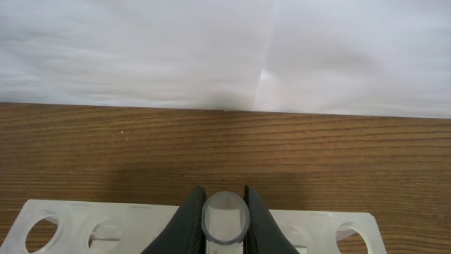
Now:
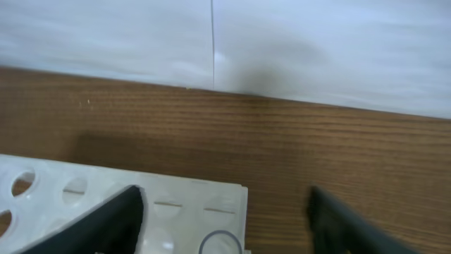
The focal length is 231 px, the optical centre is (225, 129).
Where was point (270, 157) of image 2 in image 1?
[329, 174]
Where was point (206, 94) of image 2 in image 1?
[246, 115]
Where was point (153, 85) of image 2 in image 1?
[189, 110]
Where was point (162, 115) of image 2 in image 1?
[205, 140]
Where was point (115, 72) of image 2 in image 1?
[148, 99]
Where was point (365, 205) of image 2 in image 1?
[442, 215]
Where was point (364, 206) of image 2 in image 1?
[442, 216]
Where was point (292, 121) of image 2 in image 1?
[339, 135]
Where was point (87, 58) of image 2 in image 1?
[120, 87]
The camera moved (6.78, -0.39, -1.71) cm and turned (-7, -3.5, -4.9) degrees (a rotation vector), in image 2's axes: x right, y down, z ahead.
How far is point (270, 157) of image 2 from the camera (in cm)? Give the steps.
Same point in image 1: (329, 174)
Lens distortion: small
Corrected for the turn = (329, 174) rotated by (7, 3.5, 4.9) degrees = (341, 156)
Disparity in x = 341 − 270 = 71 px
Pixels from centre = 341 − 225 = 116 px
Depth = (focal length × move right − pixels from centre × move ahead) / disparity = (231 × 6.78 − 116 × (-1.71)) / 71 = (1566.18 − (-198.36)) / 71 = 1764.54 / 71 = 24.9 cm
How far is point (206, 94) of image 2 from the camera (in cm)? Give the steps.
Same point in image 1: (246, 115)
Lens distortion: small
Corrected for the turn = (246, 115) rotated by (7, 3.5, 4.9) degrees = (263, 89)
Disparity in x = 263 − 206 = 57 px
Pixels from centre = 263 − 225 = 38 px
Depth = (focal length × move right − pixels from centre × move ahead) / disparity = (231 × 6.78 − 38 × (-1.71)) / 57 = (1566.18 − (-64.98)) / 57 = 1631.16 / 57 = 28.6 cm
